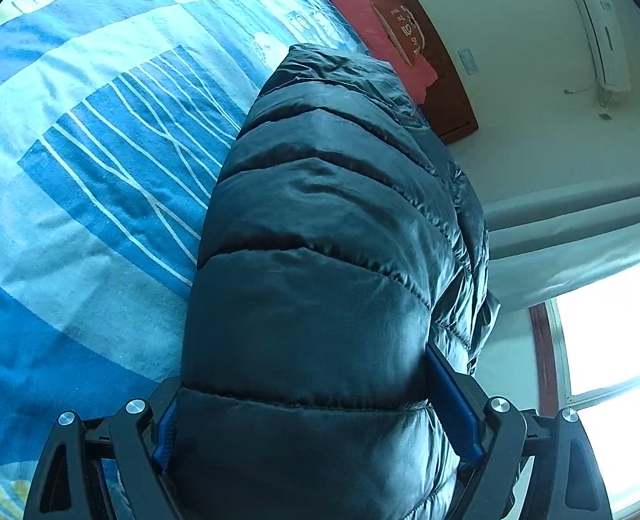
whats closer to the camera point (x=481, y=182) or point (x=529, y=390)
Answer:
Point (x=529, y=390).
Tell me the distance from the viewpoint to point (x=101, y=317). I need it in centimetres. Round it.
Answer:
8 cm.
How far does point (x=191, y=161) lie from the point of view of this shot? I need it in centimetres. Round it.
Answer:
14 cm.
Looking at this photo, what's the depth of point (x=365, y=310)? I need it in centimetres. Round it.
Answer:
9 cm.
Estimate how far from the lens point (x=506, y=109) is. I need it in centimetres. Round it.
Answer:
136 cm.
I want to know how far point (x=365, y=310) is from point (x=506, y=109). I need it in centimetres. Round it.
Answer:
208 cm.
